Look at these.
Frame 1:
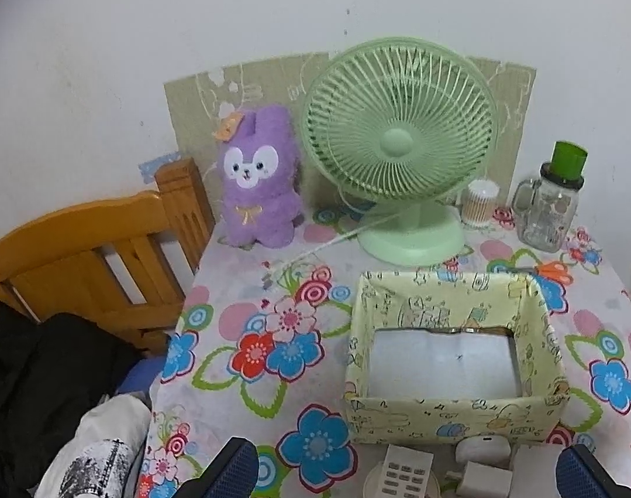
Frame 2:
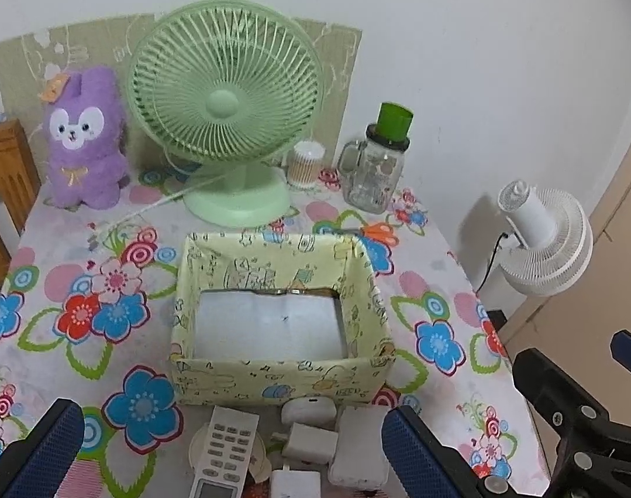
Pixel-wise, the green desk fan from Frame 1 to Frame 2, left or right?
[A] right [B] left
[B] left

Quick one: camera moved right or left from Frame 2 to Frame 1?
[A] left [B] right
[A] left

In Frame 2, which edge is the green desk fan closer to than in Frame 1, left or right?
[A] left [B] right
[A] left

